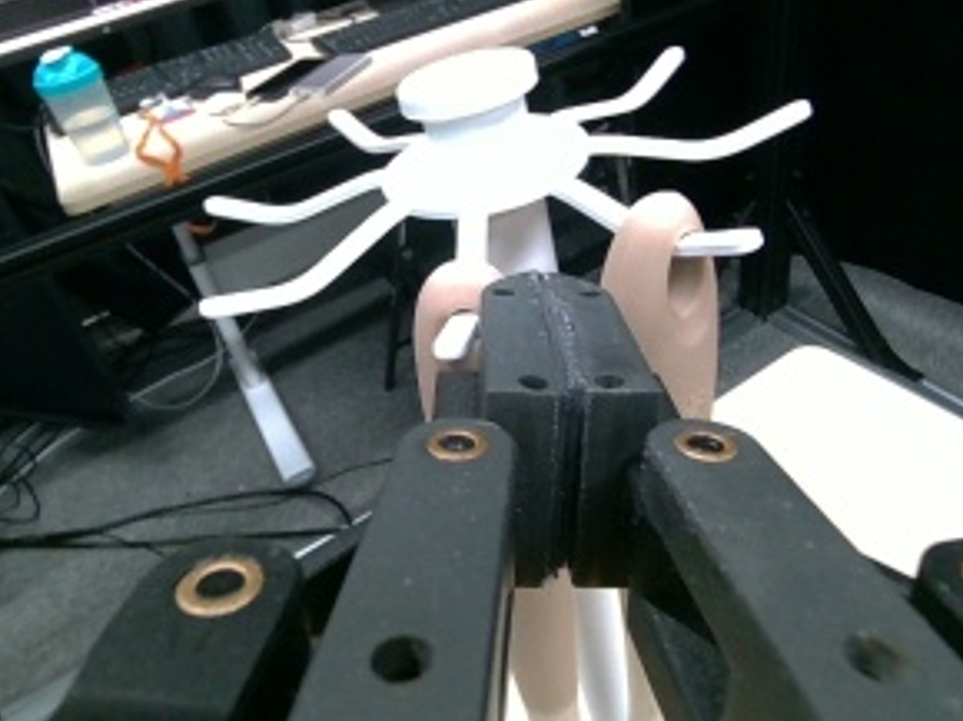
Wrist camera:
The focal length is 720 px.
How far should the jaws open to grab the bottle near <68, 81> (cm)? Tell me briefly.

It measures about 9 cm.

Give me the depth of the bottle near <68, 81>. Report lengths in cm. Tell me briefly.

103 cm or so.

